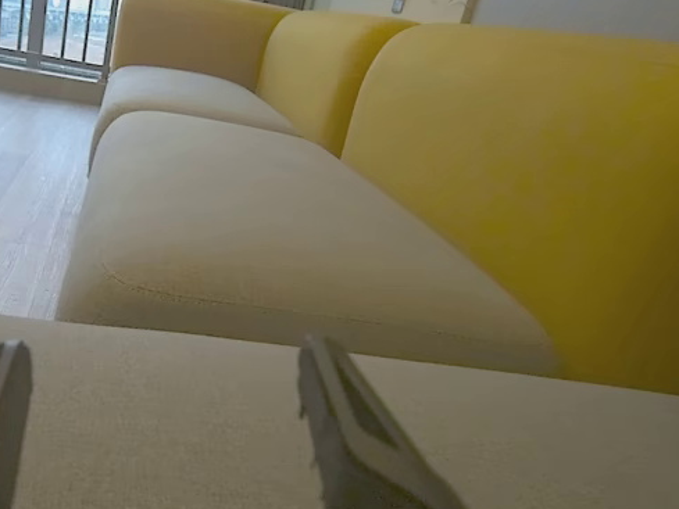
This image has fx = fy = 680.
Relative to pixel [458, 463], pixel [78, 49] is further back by 284 cm.
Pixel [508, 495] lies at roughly 41 cm from the camera.
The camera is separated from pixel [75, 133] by 252 cm.
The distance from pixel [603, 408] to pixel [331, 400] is 52 cm.
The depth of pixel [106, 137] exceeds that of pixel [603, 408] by 73 cm.
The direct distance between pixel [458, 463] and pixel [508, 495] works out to 3 cm.
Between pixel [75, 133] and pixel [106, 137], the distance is 137 cm.
